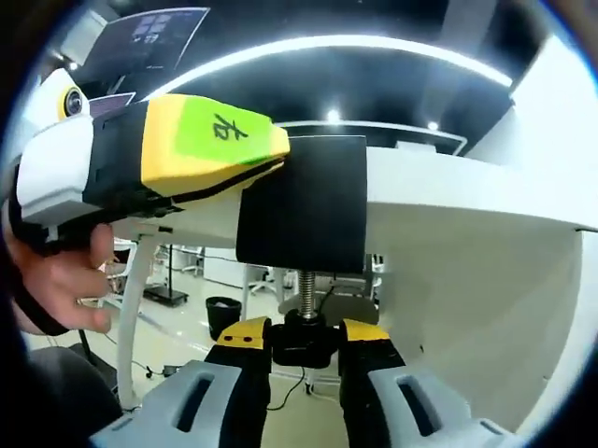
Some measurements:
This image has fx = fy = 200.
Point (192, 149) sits 4.1 cm from the camera.
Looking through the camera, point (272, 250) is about 7.0 cm away.
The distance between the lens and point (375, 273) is 97.8 cm.
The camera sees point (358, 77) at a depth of 209.6 cm.
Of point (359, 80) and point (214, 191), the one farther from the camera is point (359, 80).
